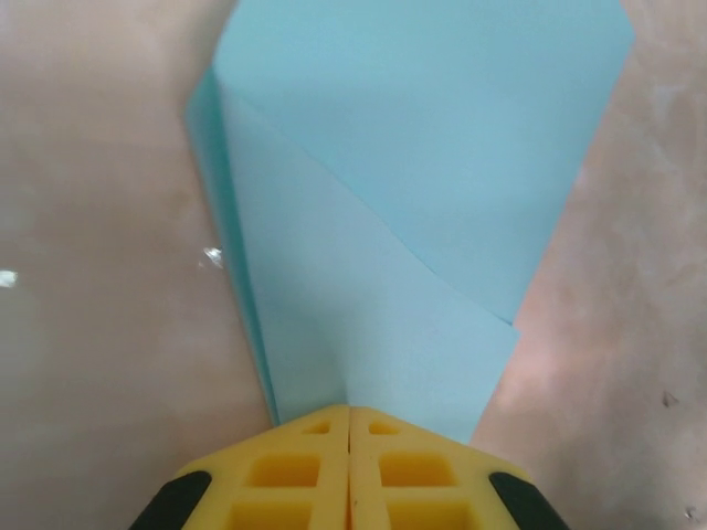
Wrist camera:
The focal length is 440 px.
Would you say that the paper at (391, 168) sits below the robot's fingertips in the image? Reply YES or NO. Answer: NO
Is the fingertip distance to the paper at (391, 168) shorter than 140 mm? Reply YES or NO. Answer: YES
